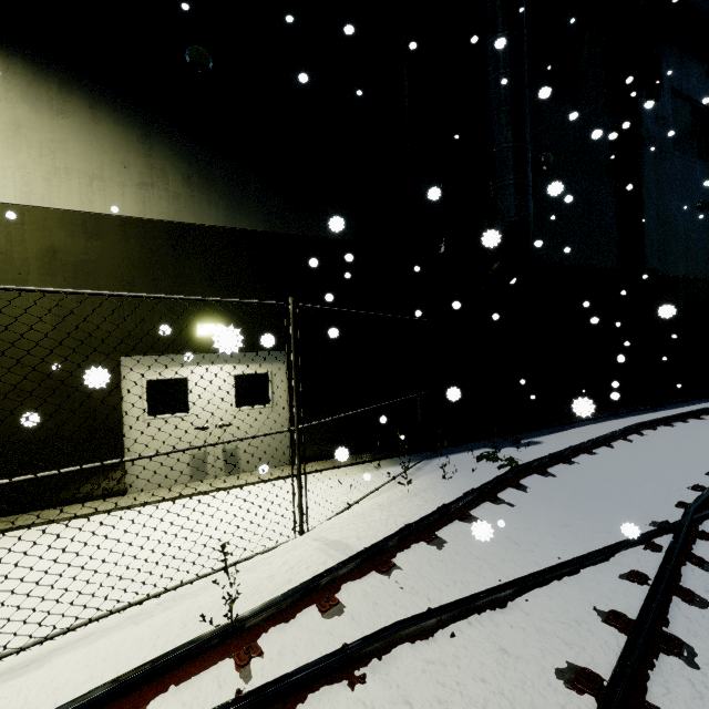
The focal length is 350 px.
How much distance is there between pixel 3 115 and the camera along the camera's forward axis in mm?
5680

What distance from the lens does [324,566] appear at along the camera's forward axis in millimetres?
3678

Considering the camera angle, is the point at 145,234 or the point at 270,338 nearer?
the point at 270,338

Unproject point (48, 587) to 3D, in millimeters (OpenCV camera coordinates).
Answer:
(-3363, 2561, 3893)

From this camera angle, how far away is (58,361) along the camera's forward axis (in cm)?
593

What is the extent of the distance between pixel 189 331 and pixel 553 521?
6601 millimetres

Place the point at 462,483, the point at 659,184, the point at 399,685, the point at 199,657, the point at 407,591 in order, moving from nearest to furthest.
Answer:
the point at 399,685 → the point at 199,657 → the point at 407,591 → the point at 462,483 → the point at 659,184

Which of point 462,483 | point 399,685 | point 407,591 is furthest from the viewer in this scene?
point 462,483

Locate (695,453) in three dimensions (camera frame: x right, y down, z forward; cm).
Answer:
(657, 191, 684)

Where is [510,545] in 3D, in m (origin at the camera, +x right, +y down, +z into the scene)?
(1.71, 2.10, 3.90)

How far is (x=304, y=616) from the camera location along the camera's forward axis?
2977mm

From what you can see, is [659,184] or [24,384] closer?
[24,384]

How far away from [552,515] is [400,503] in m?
1.95

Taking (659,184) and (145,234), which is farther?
(659,184)

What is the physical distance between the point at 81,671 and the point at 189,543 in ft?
7.01

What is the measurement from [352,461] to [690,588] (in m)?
5.58

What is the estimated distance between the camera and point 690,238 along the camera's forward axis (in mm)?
15156

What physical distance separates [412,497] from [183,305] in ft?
17.6

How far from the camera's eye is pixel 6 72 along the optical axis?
18.7ft

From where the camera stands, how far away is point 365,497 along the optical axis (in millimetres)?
5695

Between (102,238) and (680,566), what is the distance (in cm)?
898

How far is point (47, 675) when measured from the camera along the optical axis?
2631mm

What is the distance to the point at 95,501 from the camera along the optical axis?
20.1 feet
